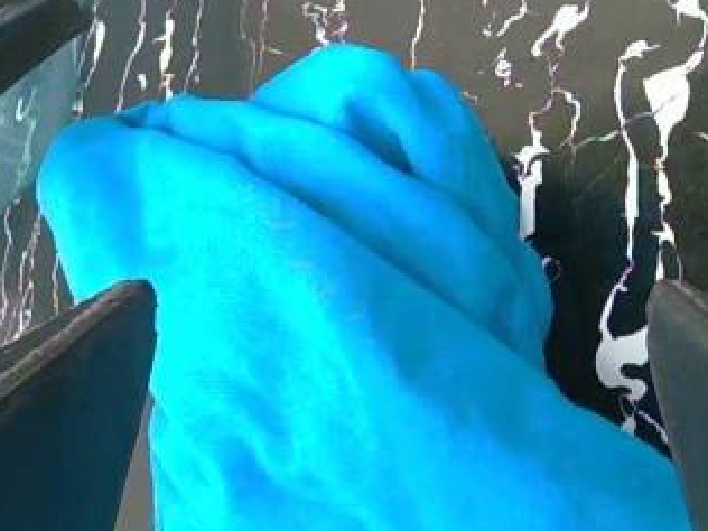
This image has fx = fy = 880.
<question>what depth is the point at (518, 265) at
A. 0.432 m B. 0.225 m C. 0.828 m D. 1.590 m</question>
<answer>B</answer>
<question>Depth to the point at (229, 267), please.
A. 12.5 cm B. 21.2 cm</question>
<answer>B</answer>
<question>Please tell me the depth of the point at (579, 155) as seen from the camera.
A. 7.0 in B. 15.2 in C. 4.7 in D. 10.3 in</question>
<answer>D</answer>
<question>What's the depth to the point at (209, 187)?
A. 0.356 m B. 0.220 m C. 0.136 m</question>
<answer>B</answer>
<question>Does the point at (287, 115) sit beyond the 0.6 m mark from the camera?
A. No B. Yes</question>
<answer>A</answer>
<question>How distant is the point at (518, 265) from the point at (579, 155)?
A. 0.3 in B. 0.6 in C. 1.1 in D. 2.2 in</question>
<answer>D</answer>
